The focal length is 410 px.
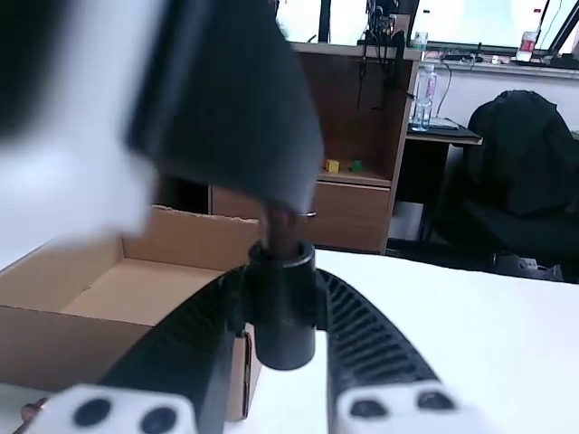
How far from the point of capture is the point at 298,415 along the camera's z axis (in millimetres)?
222

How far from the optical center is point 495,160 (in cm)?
164.5

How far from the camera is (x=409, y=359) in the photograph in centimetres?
8.9

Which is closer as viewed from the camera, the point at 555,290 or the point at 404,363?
the point at 404,363

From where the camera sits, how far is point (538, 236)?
151.0 centimetres

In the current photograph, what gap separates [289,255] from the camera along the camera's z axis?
0.121m

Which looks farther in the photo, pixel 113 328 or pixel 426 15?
pixel 426 15

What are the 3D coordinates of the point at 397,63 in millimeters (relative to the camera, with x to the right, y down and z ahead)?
(245, -378, 1007)

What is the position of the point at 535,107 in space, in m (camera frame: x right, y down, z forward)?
(0.951, -0.442, 1.641)

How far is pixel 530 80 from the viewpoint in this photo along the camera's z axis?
1761mm

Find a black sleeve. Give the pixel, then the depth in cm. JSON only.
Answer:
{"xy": [282, 303], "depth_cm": 12.0}

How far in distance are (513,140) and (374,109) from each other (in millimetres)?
683

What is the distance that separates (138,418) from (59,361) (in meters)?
0.175

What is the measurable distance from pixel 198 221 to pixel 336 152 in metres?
1.101

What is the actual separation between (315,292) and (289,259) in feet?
0.045

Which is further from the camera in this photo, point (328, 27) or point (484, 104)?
point (484, 104)

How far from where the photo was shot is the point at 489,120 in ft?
5.456

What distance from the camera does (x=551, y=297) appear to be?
1.213 ft
